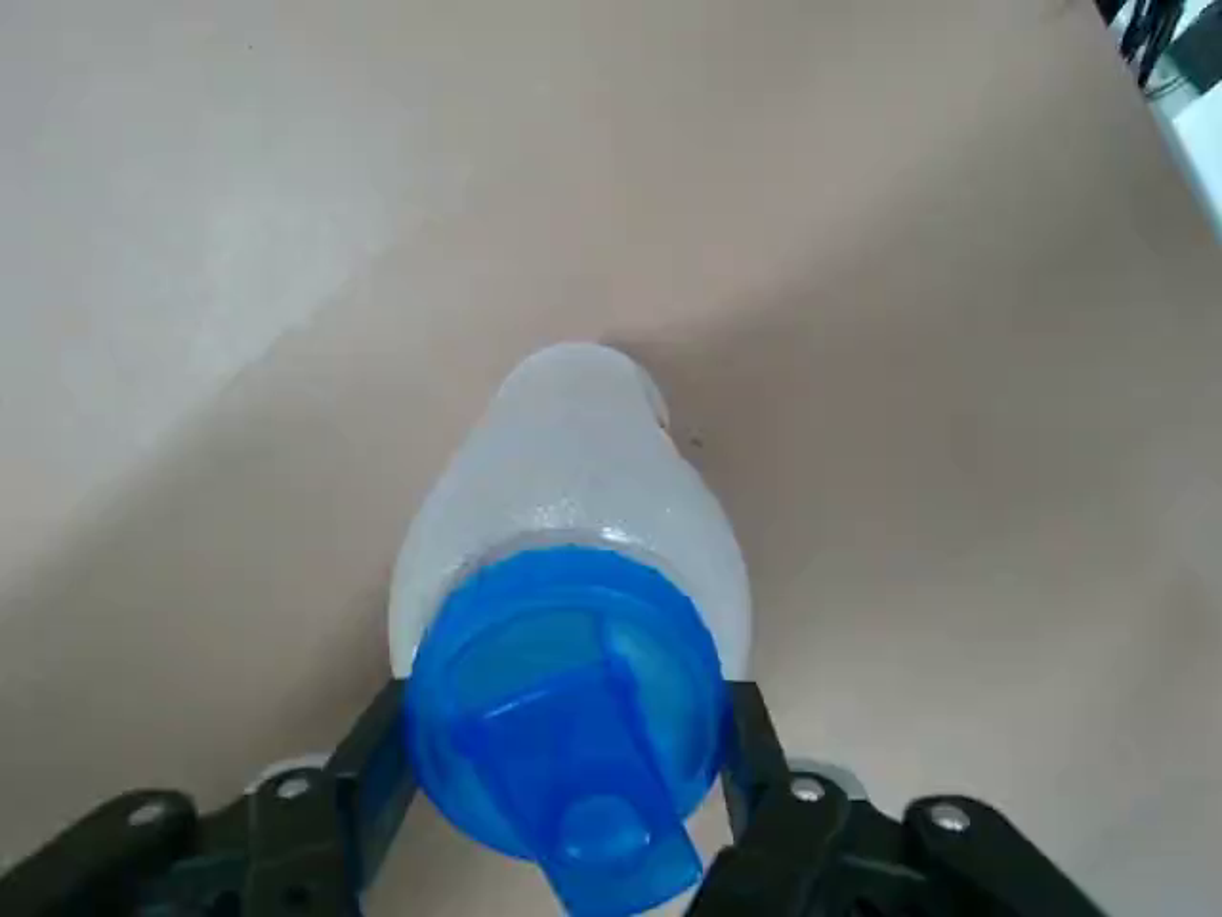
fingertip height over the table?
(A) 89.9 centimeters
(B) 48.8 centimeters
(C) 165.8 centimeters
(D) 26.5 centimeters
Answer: D
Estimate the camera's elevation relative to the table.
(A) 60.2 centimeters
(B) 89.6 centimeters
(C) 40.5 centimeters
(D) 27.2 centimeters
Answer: C
